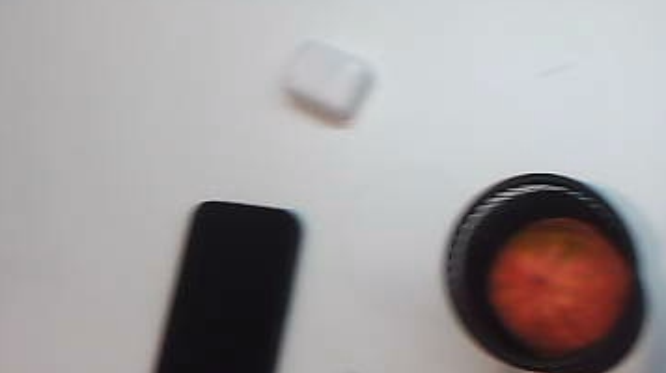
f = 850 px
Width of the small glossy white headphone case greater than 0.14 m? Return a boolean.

False

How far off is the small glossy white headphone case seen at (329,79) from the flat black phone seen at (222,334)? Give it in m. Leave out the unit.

0.175

